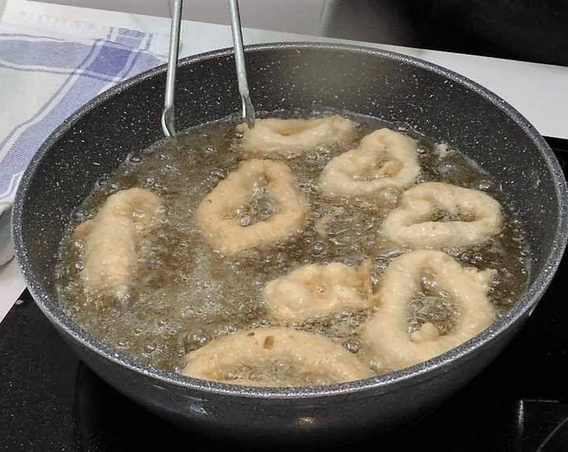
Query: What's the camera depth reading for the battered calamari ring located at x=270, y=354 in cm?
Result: Depth: 55.7 cm.
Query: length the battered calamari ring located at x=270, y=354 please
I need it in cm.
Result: It's about 8.8 cm long.
